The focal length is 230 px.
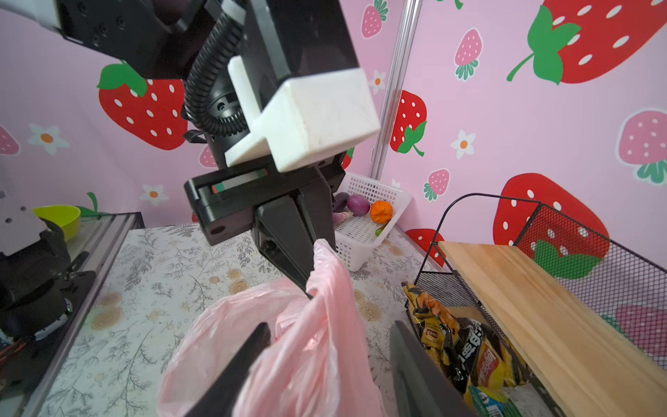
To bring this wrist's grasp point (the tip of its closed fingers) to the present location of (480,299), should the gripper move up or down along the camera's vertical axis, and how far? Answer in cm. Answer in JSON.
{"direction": "down", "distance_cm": 6.5}

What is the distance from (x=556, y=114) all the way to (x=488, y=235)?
0.245m

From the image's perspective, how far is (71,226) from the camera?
48.7 cm

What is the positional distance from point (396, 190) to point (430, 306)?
423mm

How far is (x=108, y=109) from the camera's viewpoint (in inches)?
20.10

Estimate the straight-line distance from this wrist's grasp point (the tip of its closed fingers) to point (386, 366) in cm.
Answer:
35.4

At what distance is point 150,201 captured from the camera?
625 mm

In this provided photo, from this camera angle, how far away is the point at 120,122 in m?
0.528

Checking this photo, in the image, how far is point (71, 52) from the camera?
453mm

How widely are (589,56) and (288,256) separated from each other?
54.5 centimetres

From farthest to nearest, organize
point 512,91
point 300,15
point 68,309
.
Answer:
point 512,91, point 68,309, point 300,15

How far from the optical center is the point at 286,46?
0.204ft

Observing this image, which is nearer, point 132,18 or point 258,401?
point 258,401

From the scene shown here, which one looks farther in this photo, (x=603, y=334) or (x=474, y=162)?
(x=474, y=162)

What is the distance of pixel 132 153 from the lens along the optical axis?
562mm

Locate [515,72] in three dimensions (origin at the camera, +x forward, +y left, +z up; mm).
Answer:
(458, -366, 240)

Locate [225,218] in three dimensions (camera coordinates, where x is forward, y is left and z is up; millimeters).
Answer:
(120, 53, -7)

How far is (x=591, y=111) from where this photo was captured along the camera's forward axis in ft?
1.203

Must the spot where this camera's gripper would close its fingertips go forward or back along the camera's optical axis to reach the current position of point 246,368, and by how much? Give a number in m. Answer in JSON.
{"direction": "back", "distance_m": 0.024}

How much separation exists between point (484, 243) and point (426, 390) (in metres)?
0.573

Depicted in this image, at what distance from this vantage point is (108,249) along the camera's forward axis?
0.506 meters

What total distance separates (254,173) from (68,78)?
623mm

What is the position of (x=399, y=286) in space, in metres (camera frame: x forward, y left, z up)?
(0.529, -0.158, -0.176)

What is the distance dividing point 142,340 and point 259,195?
0.396 m

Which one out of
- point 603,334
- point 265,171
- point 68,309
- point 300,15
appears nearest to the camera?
point 300,15

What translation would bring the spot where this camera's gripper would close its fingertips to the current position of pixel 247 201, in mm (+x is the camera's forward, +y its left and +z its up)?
(32, 43, 51)

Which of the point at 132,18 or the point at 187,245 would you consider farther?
the point at 187,245
